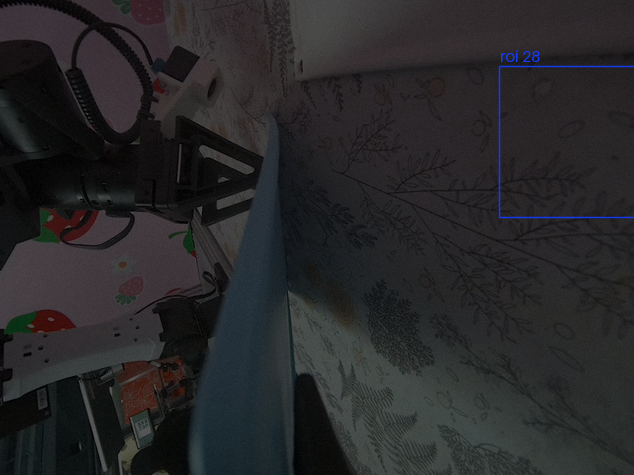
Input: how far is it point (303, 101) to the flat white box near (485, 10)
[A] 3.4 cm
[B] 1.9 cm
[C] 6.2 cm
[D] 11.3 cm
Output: D
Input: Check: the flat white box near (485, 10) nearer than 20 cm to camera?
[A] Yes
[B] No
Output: A
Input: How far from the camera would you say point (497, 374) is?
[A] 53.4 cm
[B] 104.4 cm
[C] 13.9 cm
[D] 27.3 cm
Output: C
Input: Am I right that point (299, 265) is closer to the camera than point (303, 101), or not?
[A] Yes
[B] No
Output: B
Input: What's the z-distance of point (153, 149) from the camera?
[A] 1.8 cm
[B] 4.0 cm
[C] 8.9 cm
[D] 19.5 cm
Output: D
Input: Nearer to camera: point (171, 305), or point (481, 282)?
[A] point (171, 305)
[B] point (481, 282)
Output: B
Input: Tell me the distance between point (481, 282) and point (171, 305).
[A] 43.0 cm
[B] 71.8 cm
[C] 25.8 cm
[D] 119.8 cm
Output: A
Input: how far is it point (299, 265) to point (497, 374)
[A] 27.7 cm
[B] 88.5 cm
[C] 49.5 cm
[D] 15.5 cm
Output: D
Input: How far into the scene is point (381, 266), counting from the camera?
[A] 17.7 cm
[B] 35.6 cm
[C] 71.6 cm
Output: A
